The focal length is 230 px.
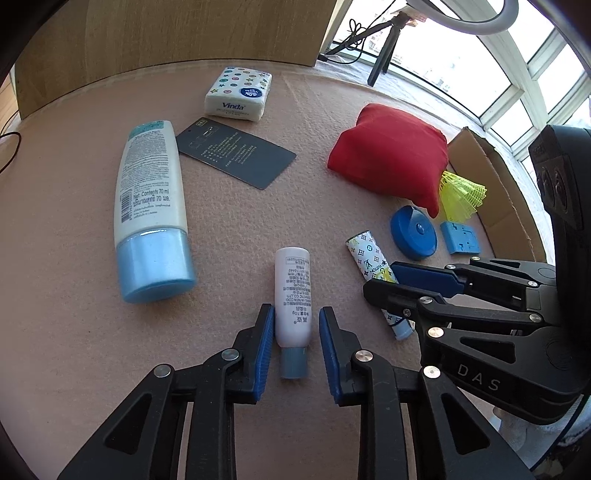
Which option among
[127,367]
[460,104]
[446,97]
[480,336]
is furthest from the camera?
[460,104]

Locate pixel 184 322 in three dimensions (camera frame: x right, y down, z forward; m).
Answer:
(-0.066, 0.042, 0.117)

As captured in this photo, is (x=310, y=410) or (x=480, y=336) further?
(x=310, y=410)

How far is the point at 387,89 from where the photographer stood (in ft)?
1.220

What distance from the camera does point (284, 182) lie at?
0.577 ft

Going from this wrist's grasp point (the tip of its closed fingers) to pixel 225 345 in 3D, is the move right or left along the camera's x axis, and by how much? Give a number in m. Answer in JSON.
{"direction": "left", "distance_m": 0.041}

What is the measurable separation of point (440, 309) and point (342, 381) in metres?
0.061

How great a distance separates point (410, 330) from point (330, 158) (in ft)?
0.515

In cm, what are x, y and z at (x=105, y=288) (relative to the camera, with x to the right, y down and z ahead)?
(-12.3, 2.5, 10.7)

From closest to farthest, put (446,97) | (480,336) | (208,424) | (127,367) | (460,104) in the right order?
(208,424) < (480,336) < (127,367) < (446,97) < (460,104)

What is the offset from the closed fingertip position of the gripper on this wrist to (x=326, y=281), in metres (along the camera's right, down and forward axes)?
(0.021, -0.013, 0.022)

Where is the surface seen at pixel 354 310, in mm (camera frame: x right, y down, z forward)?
(40, 42, 150)

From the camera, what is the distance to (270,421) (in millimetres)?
107

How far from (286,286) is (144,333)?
91 mm

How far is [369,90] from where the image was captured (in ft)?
1.065

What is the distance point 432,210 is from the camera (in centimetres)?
16.1

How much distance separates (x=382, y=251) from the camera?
0.177 m

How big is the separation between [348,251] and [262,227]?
0.215 ft

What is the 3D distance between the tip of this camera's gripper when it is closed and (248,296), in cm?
3.0

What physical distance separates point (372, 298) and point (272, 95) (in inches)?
9.73

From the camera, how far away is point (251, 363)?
0.074m

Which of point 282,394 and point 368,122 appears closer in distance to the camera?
point 282,394

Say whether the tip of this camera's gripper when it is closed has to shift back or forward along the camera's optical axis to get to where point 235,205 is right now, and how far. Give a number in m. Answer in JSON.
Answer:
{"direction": "forward", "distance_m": 0.026}

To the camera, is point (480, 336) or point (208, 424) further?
point (480, 336)

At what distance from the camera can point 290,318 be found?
4.56 inches

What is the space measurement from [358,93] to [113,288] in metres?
0.407

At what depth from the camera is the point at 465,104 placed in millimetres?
626
